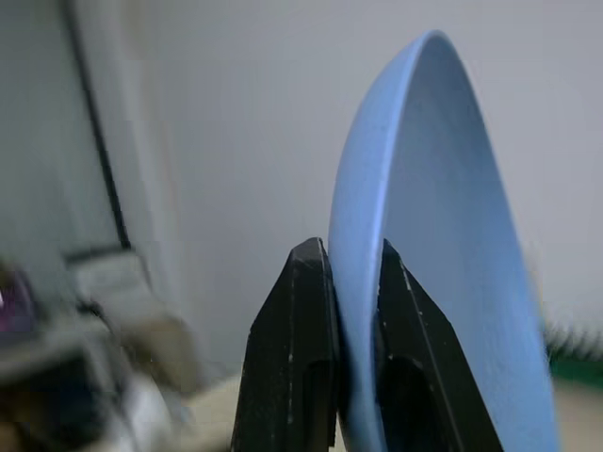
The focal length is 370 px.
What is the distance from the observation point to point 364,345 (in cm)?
6.3

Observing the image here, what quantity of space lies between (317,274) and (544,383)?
0.592 ft

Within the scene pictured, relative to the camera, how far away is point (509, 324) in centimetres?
19.1

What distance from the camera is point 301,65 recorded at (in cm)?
82.2

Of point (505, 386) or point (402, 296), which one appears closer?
point (402, 296)

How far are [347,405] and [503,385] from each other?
15.0 cm

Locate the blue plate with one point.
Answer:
[428, 245]

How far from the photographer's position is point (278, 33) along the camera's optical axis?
840 mm

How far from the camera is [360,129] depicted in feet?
0.270

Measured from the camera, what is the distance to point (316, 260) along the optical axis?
0.074 meters

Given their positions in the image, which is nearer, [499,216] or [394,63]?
[394,63]

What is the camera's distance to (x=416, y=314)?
63 mm

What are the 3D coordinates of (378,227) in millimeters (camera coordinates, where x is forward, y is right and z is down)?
(66, 14, 0)

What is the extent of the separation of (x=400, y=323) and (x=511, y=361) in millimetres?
158

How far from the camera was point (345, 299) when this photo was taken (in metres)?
0.068

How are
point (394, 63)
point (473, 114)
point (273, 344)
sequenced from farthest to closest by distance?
point (473, 114) > point (394, 63) > point (273, 344)

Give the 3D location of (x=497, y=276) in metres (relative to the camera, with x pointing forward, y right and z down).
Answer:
(0.196, 0.107, 0.027)

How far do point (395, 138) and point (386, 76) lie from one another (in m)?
0.025
